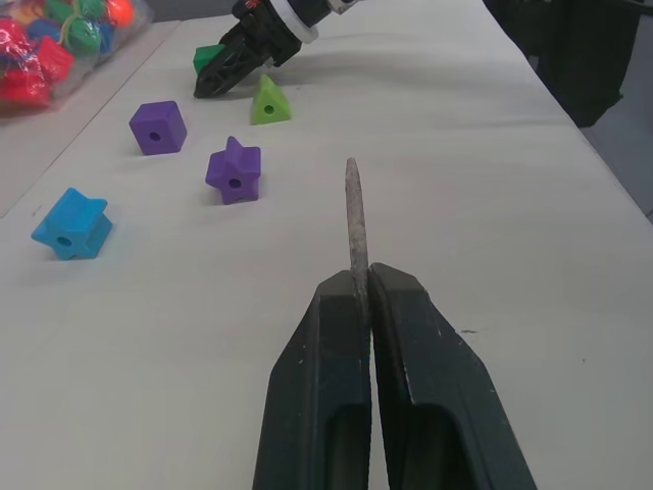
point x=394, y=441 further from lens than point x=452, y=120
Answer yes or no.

no

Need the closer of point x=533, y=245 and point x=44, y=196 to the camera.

point x=533, y=245

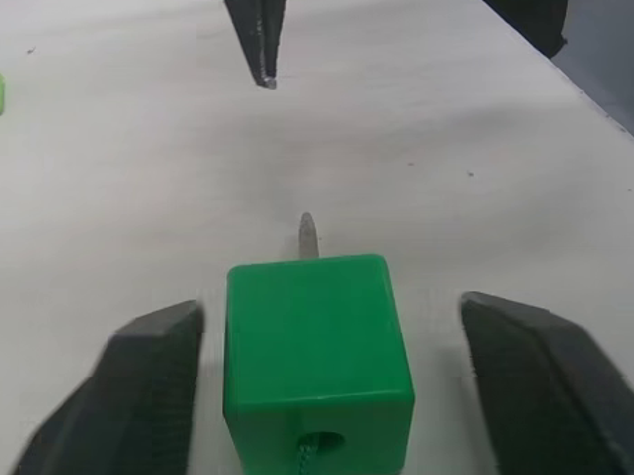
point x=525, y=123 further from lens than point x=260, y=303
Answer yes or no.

yes

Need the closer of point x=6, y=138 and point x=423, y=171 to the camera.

point x=423, y=171

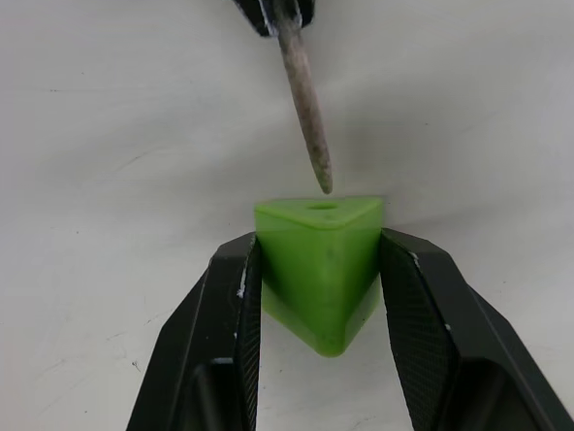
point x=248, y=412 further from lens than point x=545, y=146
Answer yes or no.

no

